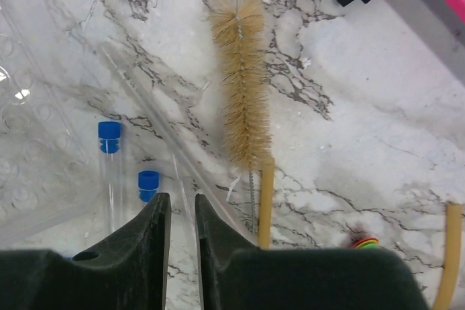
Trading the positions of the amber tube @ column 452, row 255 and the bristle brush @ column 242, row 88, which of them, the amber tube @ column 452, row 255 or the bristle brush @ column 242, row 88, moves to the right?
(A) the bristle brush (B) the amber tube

(A) the bristle brush

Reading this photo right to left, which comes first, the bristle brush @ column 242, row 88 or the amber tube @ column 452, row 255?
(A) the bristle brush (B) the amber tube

(B) the amber tube

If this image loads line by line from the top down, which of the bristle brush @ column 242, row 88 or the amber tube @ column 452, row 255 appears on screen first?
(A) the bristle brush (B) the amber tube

(A) the bristle brush

